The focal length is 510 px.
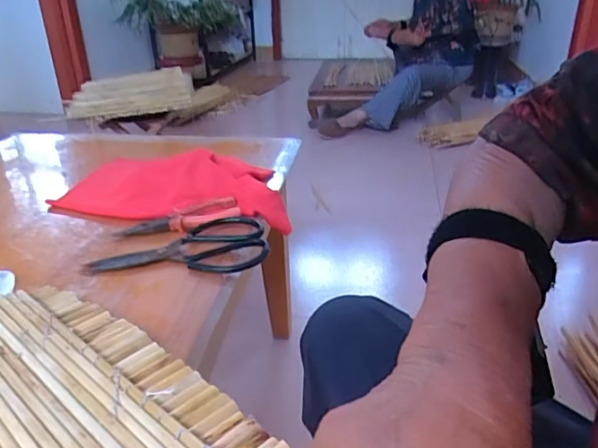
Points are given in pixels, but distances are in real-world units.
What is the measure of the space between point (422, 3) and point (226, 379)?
152.6 centimetres

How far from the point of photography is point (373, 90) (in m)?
1.975

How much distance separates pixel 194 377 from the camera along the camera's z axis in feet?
1.205

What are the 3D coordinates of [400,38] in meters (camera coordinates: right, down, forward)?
(0.392, -0.718, 1.974)

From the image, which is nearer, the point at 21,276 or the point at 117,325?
the point at 117,325

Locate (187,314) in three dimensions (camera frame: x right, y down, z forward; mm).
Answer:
(-105, 85, 476)

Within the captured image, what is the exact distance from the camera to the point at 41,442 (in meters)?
0.310

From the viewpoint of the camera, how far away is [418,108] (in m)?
2.077

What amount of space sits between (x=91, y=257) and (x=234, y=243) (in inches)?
6.29

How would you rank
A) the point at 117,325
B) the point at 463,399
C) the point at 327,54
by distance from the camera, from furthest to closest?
the point at 327,54, the point at 117,325, the point at 463,399

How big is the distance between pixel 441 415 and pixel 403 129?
6.559 feet

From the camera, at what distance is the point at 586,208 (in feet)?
0.980

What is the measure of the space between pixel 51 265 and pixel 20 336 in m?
0.155

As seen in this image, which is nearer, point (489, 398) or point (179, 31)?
point (489, 398)

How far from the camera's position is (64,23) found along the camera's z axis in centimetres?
237.7

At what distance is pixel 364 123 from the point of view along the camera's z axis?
6.492ft

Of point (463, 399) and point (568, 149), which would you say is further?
point (568, 149)

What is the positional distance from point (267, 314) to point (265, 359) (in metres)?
0.092

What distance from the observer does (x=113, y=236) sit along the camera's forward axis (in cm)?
60.3

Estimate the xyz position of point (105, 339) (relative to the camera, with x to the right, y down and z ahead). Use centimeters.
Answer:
(-15.7, 9.3, 40.7)

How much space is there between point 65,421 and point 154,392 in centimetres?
5.8

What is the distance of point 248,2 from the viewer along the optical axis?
2636 millimetres

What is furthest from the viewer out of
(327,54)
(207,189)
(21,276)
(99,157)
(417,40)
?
(327,54)
